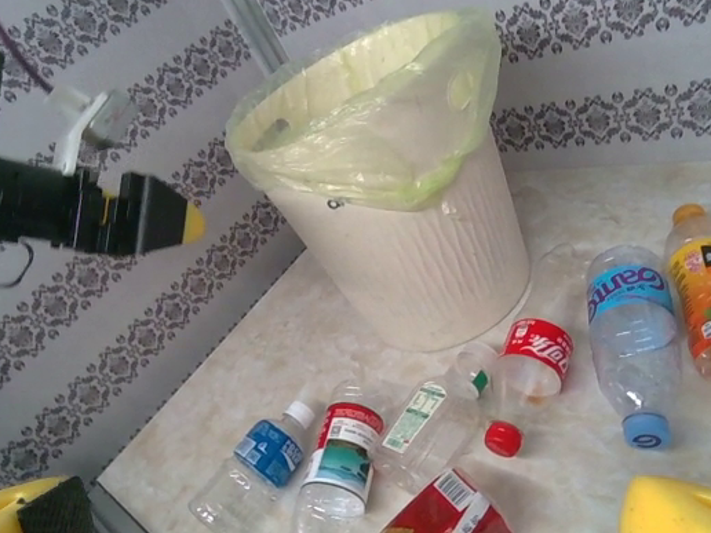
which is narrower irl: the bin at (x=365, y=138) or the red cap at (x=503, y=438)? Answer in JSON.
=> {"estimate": "red cap"}
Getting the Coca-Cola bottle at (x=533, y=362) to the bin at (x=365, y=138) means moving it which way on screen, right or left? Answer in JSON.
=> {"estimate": "left"}
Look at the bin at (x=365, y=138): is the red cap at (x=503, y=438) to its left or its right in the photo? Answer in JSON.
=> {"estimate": "right"}
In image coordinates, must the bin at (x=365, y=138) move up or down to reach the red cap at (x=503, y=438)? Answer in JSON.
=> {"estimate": "down"}
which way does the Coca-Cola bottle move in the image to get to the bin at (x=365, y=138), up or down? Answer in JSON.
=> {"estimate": "up"}
